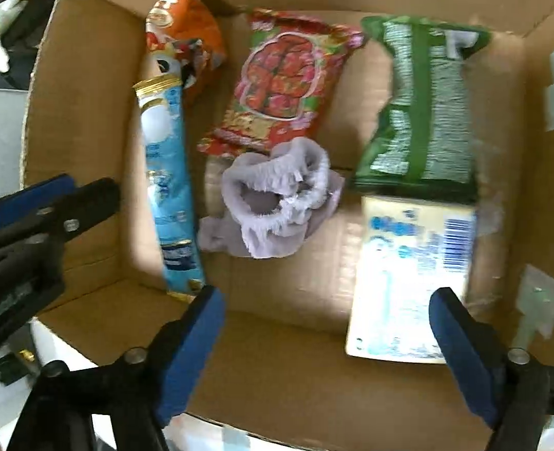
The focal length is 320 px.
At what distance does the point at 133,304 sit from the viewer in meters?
0.232

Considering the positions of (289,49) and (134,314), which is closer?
(289,49)

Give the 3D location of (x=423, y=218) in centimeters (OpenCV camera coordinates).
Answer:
(7.3, -0.3, 14.6)

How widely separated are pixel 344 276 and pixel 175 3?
0.724 feet

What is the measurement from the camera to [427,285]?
0.148 meters

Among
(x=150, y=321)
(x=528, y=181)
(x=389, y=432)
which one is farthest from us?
(x=150, y=321)

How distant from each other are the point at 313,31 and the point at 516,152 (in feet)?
0.515

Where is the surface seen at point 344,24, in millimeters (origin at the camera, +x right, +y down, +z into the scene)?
(42, -139, 184)

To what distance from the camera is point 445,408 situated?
13.4 cm

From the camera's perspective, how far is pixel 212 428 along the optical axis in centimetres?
26.3

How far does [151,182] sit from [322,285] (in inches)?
5.43

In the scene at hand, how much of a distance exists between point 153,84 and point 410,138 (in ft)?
0.561

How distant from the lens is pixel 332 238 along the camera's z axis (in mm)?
209

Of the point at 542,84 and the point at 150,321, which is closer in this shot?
the point at 542,84

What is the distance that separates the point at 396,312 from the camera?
15.5cm

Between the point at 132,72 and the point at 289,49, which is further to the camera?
the point at 132,72

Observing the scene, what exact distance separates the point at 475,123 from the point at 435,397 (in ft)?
0.566

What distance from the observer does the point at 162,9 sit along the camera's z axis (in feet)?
0.556

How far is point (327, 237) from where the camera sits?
0.691 ft

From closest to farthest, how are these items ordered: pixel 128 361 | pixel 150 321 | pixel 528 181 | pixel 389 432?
pixel 128 361 → pixel 389 432 → pixel 528 181 → pixel 150 321

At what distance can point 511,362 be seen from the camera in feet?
0.197

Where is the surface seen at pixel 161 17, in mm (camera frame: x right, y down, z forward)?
(-86, -138, 173)

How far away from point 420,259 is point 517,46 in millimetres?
170
